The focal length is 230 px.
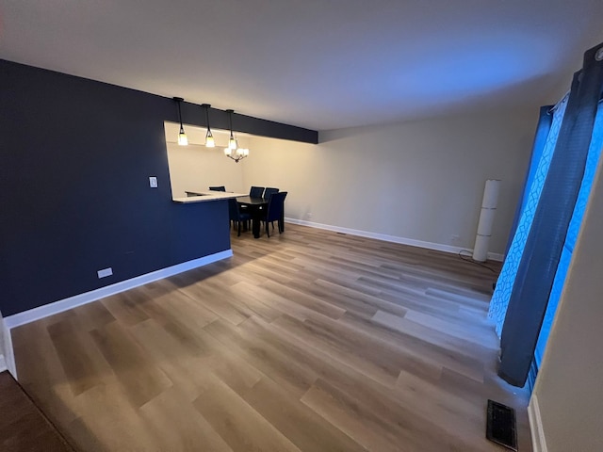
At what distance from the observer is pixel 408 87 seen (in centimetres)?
242

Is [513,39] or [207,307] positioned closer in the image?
[513,39]

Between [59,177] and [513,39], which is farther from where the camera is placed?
[59,177]

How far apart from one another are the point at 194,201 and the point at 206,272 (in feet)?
3.44

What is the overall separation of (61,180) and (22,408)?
6.77ft

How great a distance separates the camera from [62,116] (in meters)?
2.20

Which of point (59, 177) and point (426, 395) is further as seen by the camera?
point (59, 177)

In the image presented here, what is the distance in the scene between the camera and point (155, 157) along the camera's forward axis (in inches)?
113

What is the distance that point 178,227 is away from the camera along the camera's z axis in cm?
326

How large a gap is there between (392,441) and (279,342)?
3.33 feet

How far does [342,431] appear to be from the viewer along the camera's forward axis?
130 centimetres

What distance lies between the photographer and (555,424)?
1.09 meters

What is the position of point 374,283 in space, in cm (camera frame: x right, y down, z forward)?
(96, 76, 301)

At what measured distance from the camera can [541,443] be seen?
116 cm

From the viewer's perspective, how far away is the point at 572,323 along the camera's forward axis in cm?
112

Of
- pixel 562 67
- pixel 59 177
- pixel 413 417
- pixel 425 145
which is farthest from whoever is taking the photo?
pixel 425 145

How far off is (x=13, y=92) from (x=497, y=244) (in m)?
6.09

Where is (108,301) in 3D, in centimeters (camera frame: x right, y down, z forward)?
(-215, 85, 256)

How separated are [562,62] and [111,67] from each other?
12.2 ft

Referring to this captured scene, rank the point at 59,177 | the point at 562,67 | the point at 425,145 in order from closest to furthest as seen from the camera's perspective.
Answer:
the point at 562,67
the point at 59,177
the point at 425,145

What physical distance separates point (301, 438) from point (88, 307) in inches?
102

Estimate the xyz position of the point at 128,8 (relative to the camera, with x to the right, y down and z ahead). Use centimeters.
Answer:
(-93, -118, 124)

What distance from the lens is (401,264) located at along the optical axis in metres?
3.65
